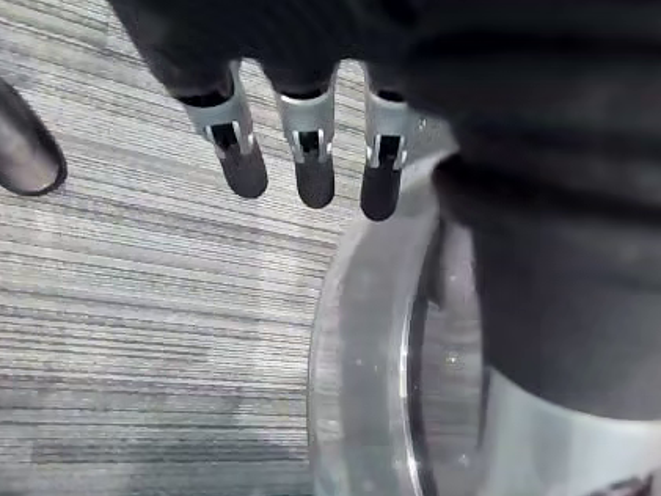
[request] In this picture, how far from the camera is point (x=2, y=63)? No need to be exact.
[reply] 47 cm
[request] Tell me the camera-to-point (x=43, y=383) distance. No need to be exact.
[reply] 46 cm
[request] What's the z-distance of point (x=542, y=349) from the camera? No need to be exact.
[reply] 7 cm
